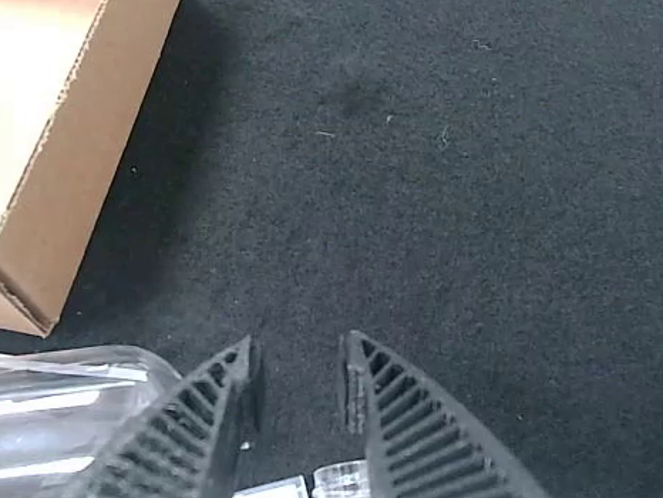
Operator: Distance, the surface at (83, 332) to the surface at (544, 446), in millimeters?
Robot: 140 millimeters
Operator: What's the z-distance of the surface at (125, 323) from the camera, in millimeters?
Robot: 196 millimeters
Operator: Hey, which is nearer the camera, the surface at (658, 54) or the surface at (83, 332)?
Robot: the surface at (83, 332)
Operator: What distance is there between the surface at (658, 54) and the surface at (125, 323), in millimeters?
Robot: 222 millimeters
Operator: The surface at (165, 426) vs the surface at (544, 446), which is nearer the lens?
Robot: the surface at (165, 426)
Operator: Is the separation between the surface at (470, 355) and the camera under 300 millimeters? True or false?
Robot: true
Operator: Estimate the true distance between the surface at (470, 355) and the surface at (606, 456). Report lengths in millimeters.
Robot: 46 millimeters
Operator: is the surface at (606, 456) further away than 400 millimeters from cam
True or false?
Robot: false
